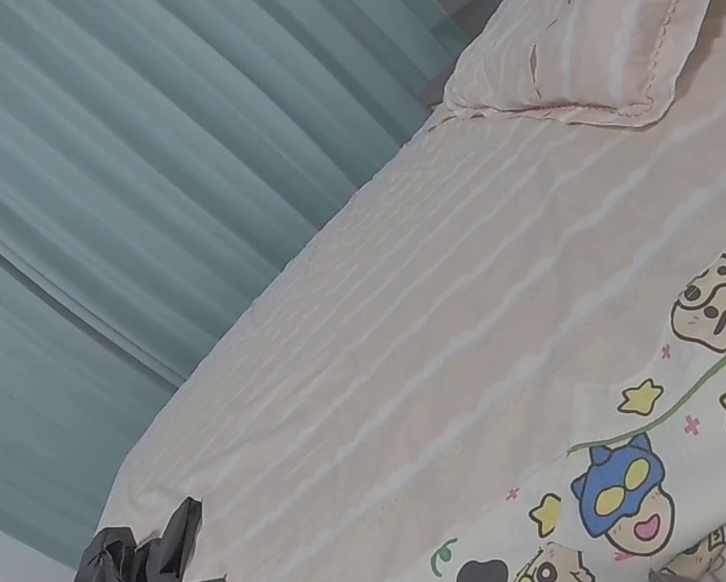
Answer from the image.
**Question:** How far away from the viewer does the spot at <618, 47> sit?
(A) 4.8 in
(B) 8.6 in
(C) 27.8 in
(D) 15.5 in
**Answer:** D

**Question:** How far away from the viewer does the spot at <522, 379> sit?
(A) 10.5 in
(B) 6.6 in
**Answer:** A

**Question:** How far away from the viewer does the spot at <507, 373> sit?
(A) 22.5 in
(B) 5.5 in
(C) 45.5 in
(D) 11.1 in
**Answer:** D

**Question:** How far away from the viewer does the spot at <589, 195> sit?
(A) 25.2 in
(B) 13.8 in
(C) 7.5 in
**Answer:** B

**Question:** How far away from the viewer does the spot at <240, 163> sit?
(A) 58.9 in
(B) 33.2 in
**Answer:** A

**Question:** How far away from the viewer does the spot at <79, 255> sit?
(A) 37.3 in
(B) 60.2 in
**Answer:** B

